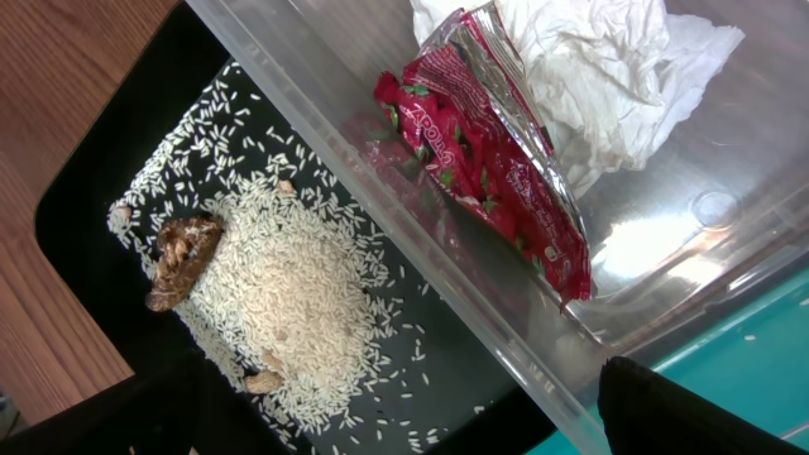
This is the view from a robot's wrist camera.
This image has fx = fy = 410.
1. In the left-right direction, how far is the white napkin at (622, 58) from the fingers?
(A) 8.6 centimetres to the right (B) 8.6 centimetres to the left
(A) 8.6 centimetres to the right
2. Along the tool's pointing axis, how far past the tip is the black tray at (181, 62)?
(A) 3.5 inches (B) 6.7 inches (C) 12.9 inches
(B) 6.7 inches
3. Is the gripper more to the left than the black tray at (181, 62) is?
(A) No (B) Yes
(A) No
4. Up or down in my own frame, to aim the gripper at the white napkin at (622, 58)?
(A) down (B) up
(B) up
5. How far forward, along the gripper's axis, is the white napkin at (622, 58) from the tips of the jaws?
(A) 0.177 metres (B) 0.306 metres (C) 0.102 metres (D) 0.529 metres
(C) 0.102 metres
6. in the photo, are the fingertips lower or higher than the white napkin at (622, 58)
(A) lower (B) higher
(A) lower
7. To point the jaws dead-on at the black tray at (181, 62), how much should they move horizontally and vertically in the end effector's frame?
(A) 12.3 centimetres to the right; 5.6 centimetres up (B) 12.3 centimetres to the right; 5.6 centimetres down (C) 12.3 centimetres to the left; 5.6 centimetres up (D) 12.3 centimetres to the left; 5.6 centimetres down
(C) 12.3 centimetres to the left; 5.6 centimetres up
